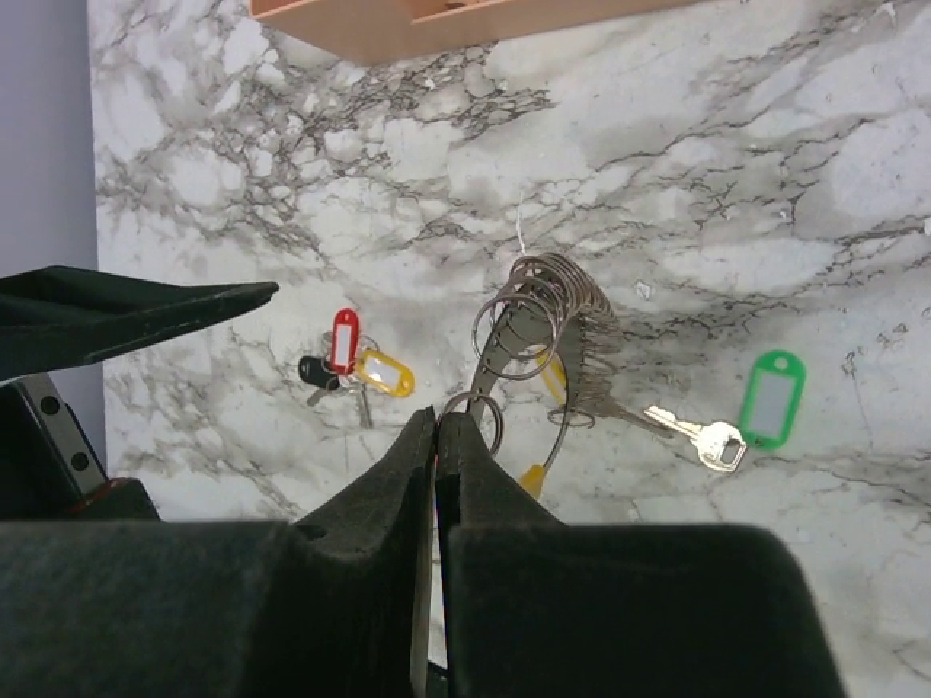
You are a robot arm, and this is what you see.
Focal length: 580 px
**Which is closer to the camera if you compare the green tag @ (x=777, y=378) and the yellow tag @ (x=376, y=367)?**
The green tag is nearer the lens.

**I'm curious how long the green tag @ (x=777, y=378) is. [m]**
Roughly 0.047 m.

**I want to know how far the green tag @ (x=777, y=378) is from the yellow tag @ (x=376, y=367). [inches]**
Best guess: 9.9 in.

